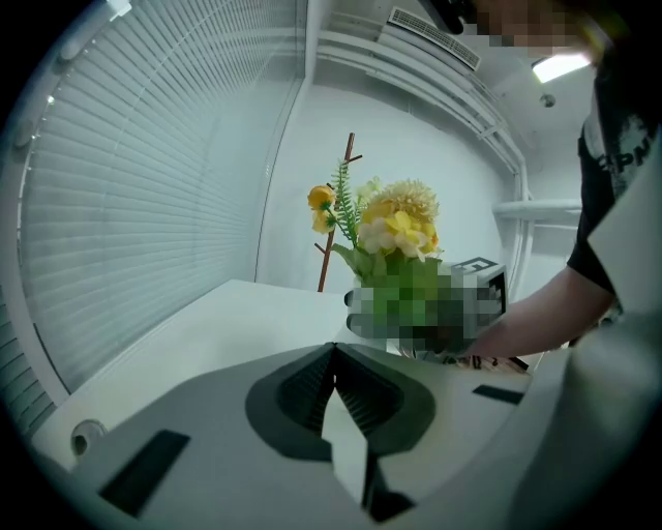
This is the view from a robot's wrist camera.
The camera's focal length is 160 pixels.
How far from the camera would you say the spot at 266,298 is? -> It's about 55 cm away.
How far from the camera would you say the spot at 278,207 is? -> It's about 115 cm away.
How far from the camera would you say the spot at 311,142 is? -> It's about 110 cm away.
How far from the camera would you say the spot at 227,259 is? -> It's about 61 cm away.
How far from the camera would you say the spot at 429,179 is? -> It's about 128 cm away.
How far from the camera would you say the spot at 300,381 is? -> It's about 6 cm away.
